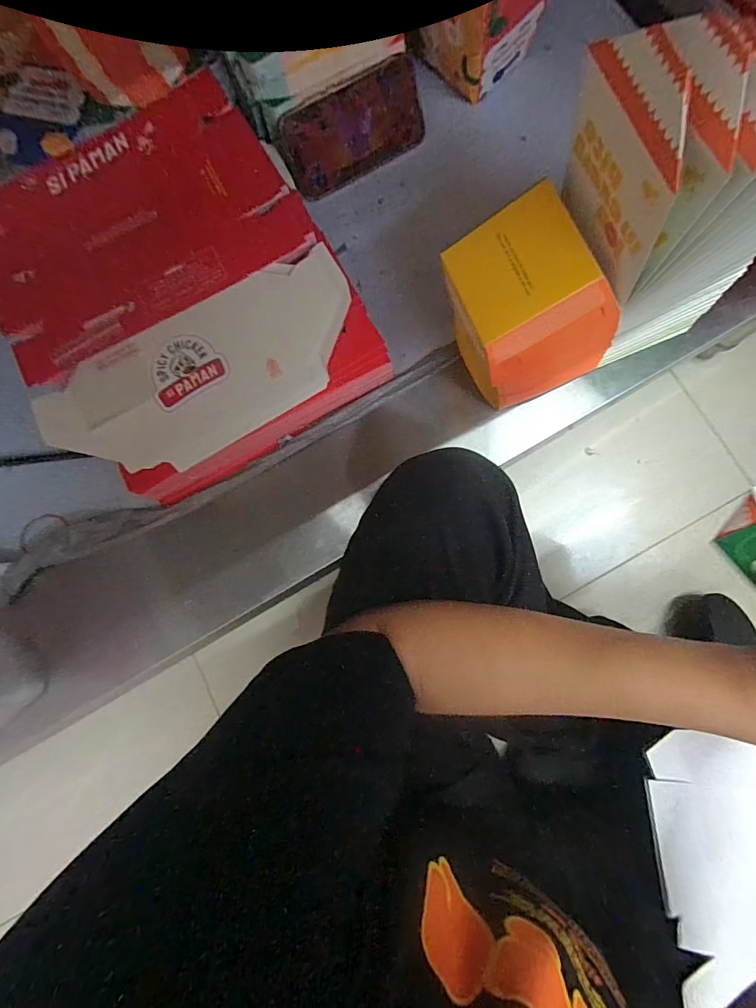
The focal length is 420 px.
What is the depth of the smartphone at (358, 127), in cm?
46.4
